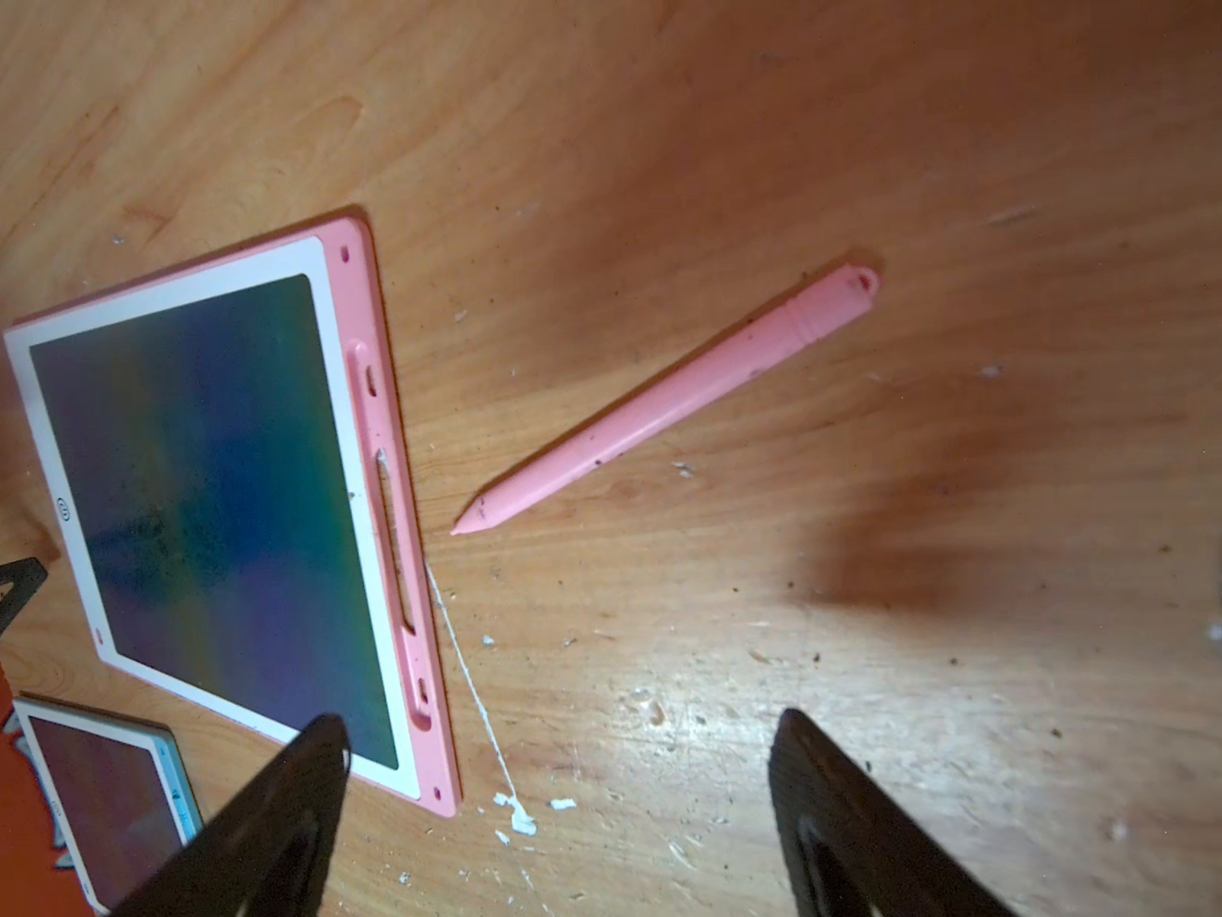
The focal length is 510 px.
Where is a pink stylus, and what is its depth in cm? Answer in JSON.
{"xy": [667, 400], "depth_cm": 11.7}
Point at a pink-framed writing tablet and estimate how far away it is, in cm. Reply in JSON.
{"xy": [200, 475], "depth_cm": 22.4}
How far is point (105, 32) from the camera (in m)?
0.20
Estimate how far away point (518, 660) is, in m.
0.16
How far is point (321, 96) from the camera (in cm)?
14.9
